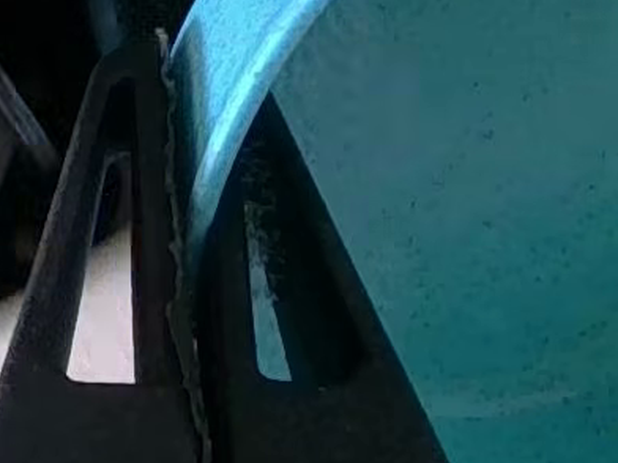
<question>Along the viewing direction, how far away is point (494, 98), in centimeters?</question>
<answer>16.6 cm</answer>
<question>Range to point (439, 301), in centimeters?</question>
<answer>17.9 cm</answer>
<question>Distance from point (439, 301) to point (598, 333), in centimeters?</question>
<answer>2.8 cm</answer>
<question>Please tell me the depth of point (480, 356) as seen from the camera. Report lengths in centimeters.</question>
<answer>18.6 cm</answer>
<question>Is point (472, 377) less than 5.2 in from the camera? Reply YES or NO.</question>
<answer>NO</answer>
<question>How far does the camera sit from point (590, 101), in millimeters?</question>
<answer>170 mm</answer>
